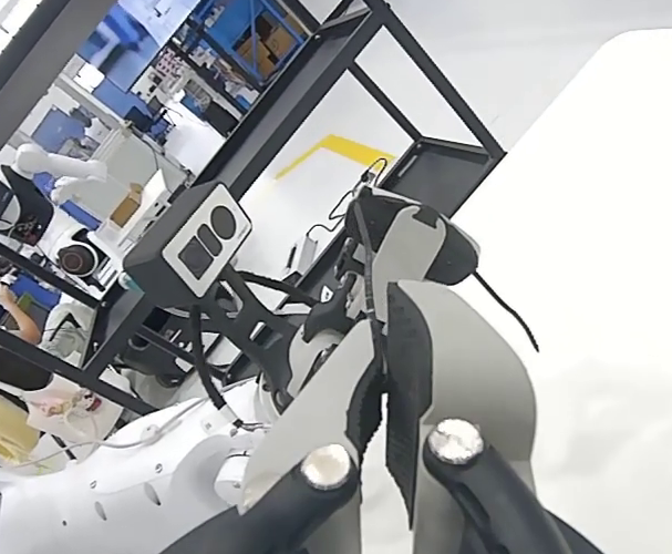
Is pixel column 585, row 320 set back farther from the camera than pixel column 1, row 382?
No.
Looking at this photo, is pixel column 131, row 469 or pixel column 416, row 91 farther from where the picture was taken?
Pixel column 416, row 91.
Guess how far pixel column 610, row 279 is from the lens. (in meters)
Around 0.394 m.
